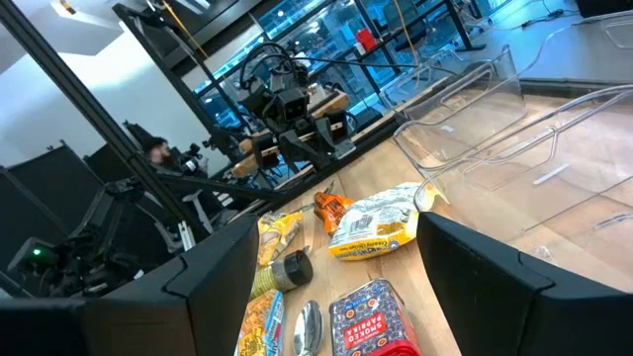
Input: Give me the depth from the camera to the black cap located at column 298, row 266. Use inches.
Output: ~17.3 inches.
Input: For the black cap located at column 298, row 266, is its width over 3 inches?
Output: No.
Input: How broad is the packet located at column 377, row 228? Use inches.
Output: ~4.9 inches.
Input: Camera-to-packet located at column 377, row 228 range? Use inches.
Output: ~15.3 inches.
